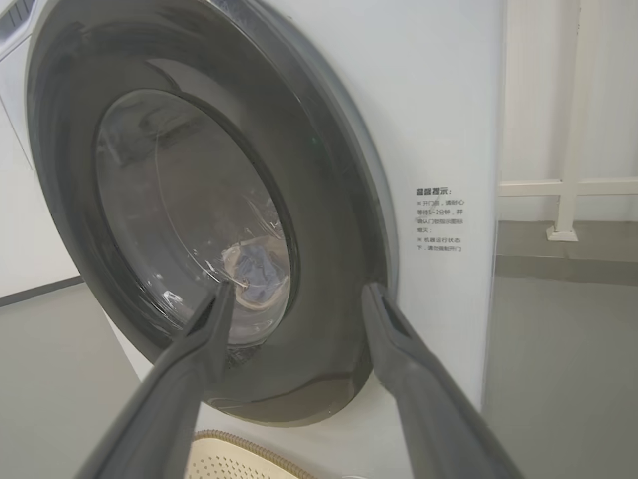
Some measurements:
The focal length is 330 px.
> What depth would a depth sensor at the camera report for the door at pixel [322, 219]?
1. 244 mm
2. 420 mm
1
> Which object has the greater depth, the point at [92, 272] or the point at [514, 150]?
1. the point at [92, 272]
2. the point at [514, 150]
2
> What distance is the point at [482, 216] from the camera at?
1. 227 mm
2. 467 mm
1
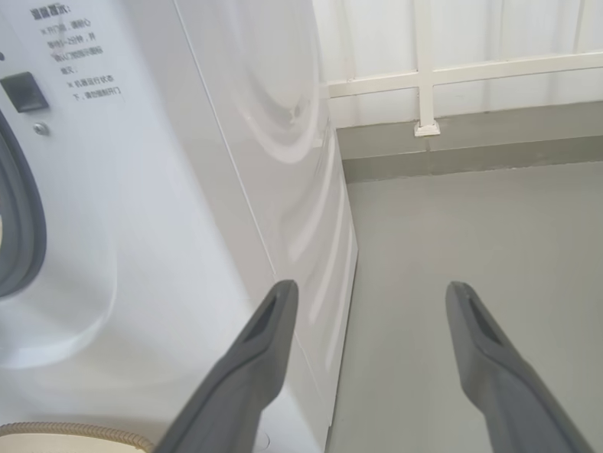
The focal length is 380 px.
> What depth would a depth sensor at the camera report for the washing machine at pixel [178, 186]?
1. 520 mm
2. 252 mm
2
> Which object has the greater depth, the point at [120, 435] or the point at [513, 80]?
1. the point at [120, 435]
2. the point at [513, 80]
2
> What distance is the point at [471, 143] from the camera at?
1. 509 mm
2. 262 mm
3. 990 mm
3
